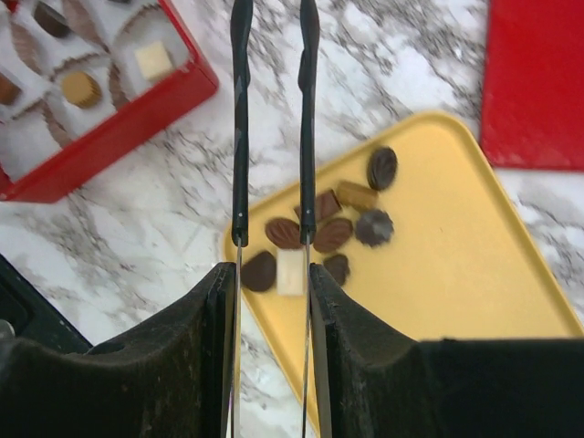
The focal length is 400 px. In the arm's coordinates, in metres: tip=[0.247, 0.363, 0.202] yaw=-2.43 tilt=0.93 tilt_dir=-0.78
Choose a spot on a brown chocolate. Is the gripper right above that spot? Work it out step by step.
Brown chocolate: pixel (334, 233)
Spot straight below the gripper: (306, 255)
Error right in the picture ≈ 0.023 m
Error up in the picture ≈ 0.017 m
Picture right, in the arm's axes = (cos(yaw), sin(yaw)) = (cos(-2.43), sin(-2.43)) = (-0.757, -0.653)
Picture up, in the arm's axes = (-sin(yaw), cos(yaw)) = (0.653, -0.757)
Move = error right · picture right + error up · picture up = 0.023 · (-0.757, -0.653) + 0.017 · (0.653, -0.757) = (-0.006, -0.028) m
Goal = tip + move = (0.247, 0.363) + (-0.006, -0.028) = (0.241, 0.335) m
Distance to move = √((-0.006)² + (-0.028)²) = 0.029 m
Lined up (within 0.02 m)? 0.029 ≥ 0.02, so no
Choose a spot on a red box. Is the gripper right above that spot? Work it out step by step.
Red box: pixel (186, 88)
Spot straight below the gripper: (306, 255)
Error right in the picture ≈ -0.088 m
Error up in the picture ≈ 0.130 m
Picture right, in the arm's axes = (cos(yaw), sin(yaw)) = (cos(-2.43), sin(-2.43)) = (-0.757, -0.653)
Picture up, in the arm's axes = (-sin(yaw), cos(yaw)) = (0.653, -0.757)
Move = error right · picture right + error up · picture up = -0.088 · (-0.757, -0.653) + 0.130 · (0.653, -0.757) = (0.152, -0.041) m
Goal = tip + move = (0.247, 0.363) + (0.152, -0.041) = (0.399, 0.322) m
Distance to move = √(0.152² + (-0.041)²) = 0.157 m
Lined up (within 0.02 m)? 0.157 ≥ 0.02, so no
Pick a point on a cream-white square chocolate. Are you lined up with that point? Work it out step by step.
Cream-white square chocolate: pixel (151, 55)
Spot straight below the gripper: (306, 255)
Error right in the picture ≈ -0.126 m
Error up in the picture ≈ 0.168 m
Picture right, in the arm's axes = (cos(yaw), sin(yaw)) = (cos(-2.43), sin(-2.43)) = (-0.757, -0.653)
Picture up, in the arm's axes = (-sin(yaw), cos(yaw)) = (0.653, -0.757)
Move = error right · picture right + error up · picture up = -0.126 · (-0.757, -0.653) + 0.168 · (0.653, -0.757) = (0.205, -0.045) m
Goal = tip + move = (0.247, 0.363) + (0.205, -0.045) = (0.452, 0.318) m
Distance to move = √(0.205² + (-0.045)²) = 0.210 m
Lined up (within 0.02 m)? 0.210 ≥ 0.02, so no
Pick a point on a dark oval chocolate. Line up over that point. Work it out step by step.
Dark oval chocolate: pixel (382, 163)
Spot straight below the gripper: (306, 255)
Error right in the picture ≈ 0.061 m
Error up in the picture ≈ 0.071 m
Picture right, in the arm's axes = (cos(yaw), sin(yaw)) = (cos(-2.43), sin(-2.43)) = (-0.757, -0.653)
Picture up, in the arm's axes = (-sin(yaw), cos(yaw)) = (0.653, -0.757)
Move = error right · picture right + error up · picture up = 0.061 · (-0.757, -0.653) + 0.071 · (0.653, -0.757) = (0.000, -0.094) m
Goal = tip + move = (0.247, 0.363) + (0.000, -0.094) = (0.247, 0.269) m
Distance to move = √(0.000² + (-0.094)²) = 0.094 m
Already lined up (within 0.02 m)? 0.094 ≥ 0.02, so no
